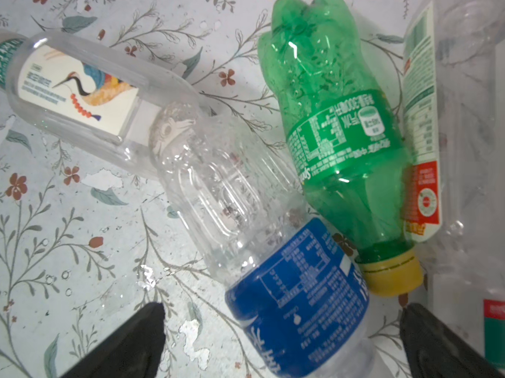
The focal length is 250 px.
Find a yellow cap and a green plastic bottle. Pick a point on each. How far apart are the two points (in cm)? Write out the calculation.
Yellow cap: pixel (394, 277), depth ≈ 12.0 cm
Green plastic bottle: pixel (350, 153), depth ≈ 11.5 cm
Offset across the image ≈ 6.0 cm
Depth offset = 12.0 − 11.5 = 0.5 cm
Total distance = √(offset across the image² + depth offset²) = √(6.0² + 0.5²) = 6.0 cm
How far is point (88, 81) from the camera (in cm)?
13.3
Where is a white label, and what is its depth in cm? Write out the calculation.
Pixel: (61, 84)
Opposite edges: (65, 116), (87, 64)
Size in pixels = √((87 − 65)² + (116 − 64)²) = 56 px
Physical size ≈ 2.9 cm
Distance = focal length × physical size / size in pixels = 250 × 2.9 / 56 = 12.9 cm
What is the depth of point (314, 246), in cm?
11.5
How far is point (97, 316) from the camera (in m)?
0.174
